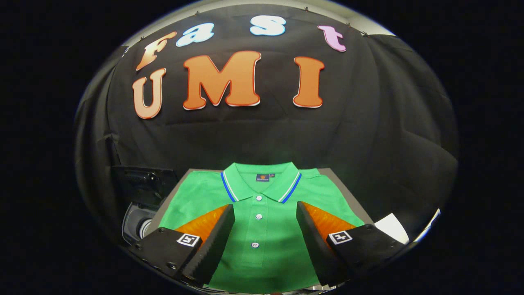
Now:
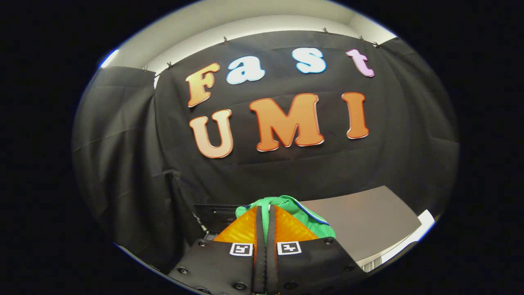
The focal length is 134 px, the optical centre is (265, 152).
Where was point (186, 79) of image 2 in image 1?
[145, 47]
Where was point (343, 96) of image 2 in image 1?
[295, 59]
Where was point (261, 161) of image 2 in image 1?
[188, 121]
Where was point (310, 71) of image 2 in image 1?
[263, 34]
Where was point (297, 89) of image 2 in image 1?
[240, 48]
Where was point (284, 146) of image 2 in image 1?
[212, 105]
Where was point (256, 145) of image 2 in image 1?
[183, 103]
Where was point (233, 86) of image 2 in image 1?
[179, 48]
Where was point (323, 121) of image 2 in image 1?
[262, 81]
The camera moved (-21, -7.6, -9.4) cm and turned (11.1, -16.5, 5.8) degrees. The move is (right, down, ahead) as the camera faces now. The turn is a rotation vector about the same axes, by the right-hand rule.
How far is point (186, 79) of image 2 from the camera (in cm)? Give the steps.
In image 1: (145, 47)
Lens distortion: too large to triangulate
Estimated depth ≈ 76.1 cm
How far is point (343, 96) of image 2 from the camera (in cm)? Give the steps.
In image 1: (295, 59)
Lens distortion: too large to triangulate
Estimated depth ≈ 62.8 cm
